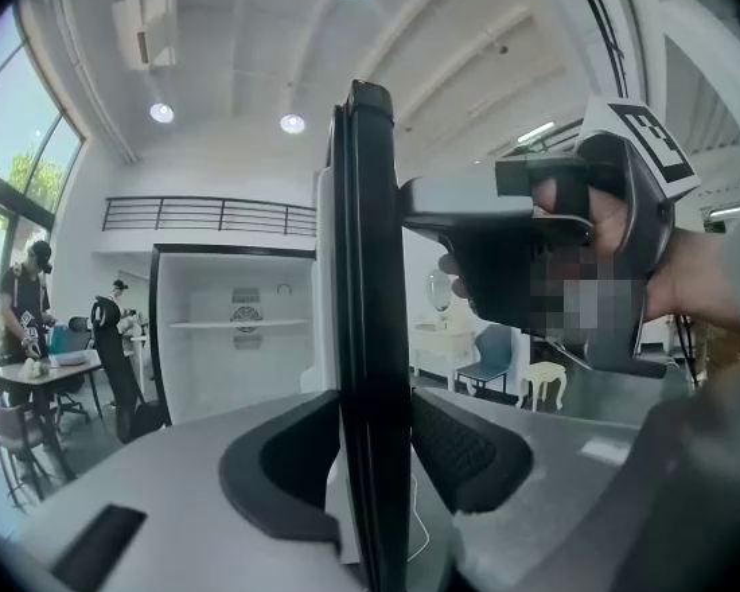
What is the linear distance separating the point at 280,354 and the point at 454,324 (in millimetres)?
2093

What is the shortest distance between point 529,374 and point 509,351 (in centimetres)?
28.3

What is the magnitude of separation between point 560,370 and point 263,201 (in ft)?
19.72

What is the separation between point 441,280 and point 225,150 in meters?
5.82

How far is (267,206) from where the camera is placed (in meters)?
4.37

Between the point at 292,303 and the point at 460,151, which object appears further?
the point at 460,151

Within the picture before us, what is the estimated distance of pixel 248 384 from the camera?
576 mm

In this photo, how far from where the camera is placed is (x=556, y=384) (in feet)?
4.30

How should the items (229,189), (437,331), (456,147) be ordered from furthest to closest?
(456,147) → (229,189) → (437,331)

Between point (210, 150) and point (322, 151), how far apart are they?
2996 mm

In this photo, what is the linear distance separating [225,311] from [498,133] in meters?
7.40

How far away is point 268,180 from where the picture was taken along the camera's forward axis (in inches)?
171.83

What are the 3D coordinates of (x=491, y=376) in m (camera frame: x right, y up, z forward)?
(1.056, -0.712, 1.552)

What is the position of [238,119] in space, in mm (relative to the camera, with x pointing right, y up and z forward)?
(-3556, 4651, 3775)

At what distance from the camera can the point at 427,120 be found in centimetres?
441.7

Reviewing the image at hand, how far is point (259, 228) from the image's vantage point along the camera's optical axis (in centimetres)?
430.4

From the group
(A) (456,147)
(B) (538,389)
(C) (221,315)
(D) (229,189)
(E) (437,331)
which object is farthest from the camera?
(A) (456,147)

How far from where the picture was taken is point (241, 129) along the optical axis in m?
3.87

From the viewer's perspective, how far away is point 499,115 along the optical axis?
374.4 centimetres

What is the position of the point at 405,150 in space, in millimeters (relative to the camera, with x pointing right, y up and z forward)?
(1115, 4680, 5551)

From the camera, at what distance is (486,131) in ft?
14.31

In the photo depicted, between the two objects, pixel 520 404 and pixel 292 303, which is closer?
pixel 292 303

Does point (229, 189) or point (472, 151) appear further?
point (472, 151)
